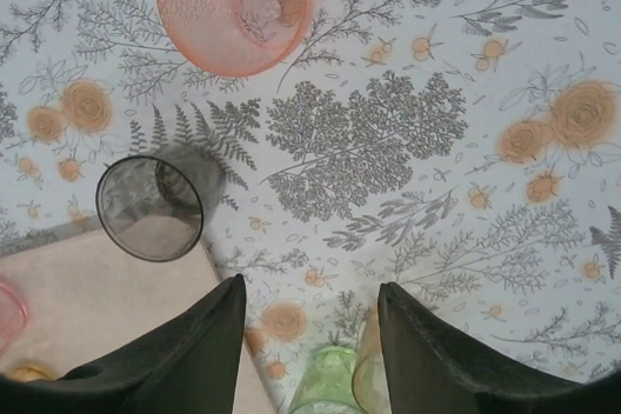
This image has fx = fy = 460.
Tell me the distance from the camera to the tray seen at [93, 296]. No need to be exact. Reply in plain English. The distance from the camera to the tray comes out to 421 mm.
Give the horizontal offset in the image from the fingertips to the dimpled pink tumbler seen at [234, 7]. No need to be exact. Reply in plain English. To be in line with the dimpled pink tumbler seen at [234, 7], the fingertips should slide 56 mm left.
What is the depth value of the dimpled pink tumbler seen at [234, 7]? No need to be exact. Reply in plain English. From the lens, the dimpled pink tumbler seen at [234, 7] is about 318 mm away.
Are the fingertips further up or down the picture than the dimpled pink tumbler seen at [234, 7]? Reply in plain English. The fingertips are further down in the picture.
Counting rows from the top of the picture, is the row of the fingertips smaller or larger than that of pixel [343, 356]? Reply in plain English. The row number is smaller for the fingertips.
